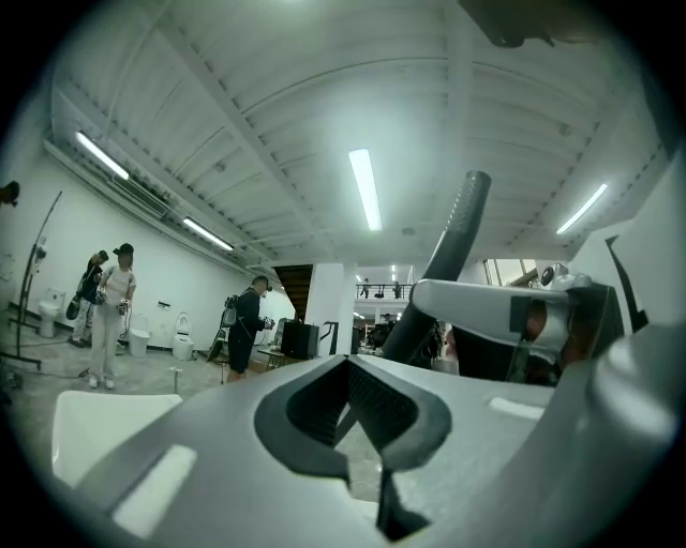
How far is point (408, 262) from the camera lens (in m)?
3.29

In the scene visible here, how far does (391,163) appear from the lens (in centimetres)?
153.0

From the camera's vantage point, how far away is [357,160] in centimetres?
123.7

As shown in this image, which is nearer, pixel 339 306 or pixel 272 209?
pixel 272 209

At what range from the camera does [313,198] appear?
2.15 meters

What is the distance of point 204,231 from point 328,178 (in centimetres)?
249.7

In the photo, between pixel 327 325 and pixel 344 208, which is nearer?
pixel 344 208

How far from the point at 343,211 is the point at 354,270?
130.4 cm

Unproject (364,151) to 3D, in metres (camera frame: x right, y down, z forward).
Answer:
(0.168, -1.039, 1.151)

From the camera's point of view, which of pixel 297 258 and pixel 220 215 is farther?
pixel 297 258

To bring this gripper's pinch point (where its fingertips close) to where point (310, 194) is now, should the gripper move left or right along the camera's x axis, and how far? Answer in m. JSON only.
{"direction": "left", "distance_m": 0.486}

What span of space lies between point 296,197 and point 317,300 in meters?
2.26

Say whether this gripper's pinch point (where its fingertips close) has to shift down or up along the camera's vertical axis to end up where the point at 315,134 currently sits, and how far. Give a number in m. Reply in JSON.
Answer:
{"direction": "up", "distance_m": 1.451}

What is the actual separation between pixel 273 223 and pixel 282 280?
2180 mm

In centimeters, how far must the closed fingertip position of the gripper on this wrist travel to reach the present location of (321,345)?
359.4

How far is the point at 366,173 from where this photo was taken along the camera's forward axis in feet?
4.49

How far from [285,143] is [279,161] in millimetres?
249

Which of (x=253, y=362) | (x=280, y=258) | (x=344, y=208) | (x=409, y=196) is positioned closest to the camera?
(x=409, y=196)

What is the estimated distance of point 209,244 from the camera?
3334 mm

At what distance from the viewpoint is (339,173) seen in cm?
173.8

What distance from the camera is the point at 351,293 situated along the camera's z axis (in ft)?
10.32

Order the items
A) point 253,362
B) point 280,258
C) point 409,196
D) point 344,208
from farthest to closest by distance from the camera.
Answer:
point 280,258 > point 253,362 > point 344,208 > point 409,196

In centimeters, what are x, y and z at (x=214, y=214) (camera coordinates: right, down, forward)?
(-234.8, -110.2, 235.8)

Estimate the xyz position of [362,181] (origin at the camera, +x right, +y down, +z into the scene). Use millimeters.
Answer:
(177, -929, 1456)

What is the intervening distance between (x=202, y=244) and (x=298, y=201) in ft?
9.95

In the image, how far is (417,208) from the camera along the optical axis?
2112 mm

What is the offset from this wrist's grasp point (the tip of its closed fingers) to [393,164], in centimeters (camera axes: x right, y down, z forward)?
(53.4, -128.4, 142.9)
